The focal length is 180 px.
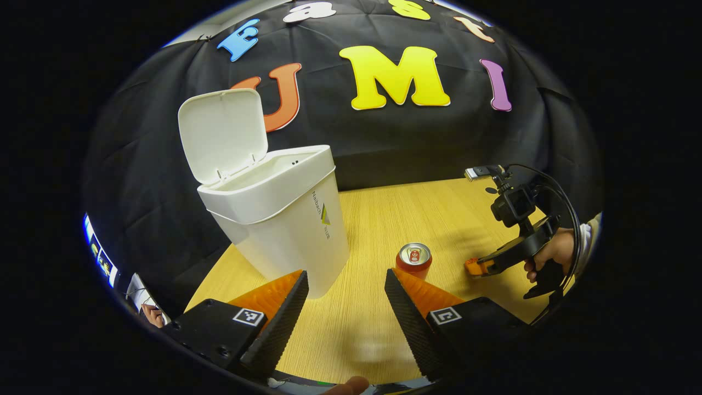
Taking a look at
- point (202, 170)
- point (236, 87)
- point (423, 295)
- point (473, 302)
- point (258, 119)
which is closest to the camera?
point (473, 302)

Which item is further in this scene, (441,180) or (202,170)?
(441,180)

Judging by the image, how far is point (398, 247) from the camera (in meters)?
0.406

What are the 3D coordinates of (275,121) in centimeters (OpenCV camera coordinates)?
(-25.2, -30.9, 49.9)

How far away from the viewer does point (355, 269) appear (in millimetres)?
368

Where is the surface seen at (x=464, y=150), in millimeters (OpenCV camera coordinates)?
(438, -225, 538)

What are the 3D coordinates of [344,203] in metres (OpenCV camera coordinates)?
(-0.021, 0.007, 0.624)

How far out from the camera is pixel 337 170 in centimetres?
61.0

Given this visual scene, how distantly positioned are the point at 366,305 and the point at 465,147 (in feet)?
2.177

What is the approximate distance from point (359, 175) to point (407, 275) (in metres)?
0.533

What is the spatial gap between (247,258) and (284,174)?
0.748 feet

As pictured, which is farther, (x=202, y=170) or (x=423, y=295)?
(x=202, y=170)

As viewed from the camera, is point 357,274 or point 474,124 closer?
point 357,274

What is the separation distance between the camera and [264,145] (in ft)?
1.101

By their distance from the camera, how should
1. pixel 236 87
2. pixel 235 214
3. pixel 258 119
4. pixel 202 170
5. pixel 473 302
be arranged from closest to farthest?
pixel 473 302 → pixel 235 214 → pixel 202 170 → pixel 258 119 → pixel 236 87

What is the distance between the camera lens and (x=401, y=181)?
65.2 cm

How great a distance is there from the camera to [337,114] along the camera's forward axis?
19.33 inches

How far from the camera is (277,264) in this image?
0.766 feet

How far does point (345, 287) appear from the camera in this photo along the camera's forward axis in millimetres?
326

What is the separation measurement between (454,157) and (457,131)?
11.6 cm

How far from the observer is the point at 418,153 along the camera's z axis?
0.560m

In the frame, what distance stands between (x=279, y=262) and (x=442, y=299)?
0.218 metres

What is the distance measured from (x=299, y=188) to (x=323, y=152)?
0.275 feet
